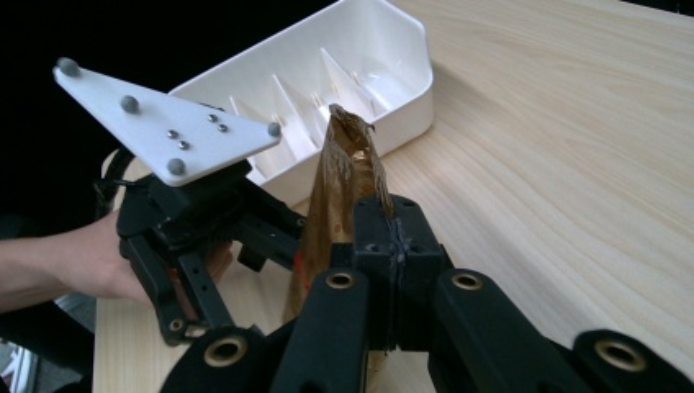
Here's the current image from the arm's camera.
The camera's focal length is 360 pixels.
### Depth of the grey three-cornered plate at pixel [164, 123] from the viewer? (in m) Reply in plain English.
The grey three-cornered plate at pixel [164, 123] has a depth from the camera of 0.165m.

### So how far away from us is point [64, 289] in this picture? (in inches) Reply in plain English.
Measured from the camera, point [64, 289] is 10.2in away.

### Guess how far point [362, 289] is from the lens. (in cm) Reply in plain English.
From the viewpoint of this photo, point [362, 289] is 6.9cm away.

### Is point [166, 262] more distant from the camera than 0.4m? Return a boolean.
false

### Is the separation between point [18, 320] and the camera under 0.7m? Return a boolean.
true

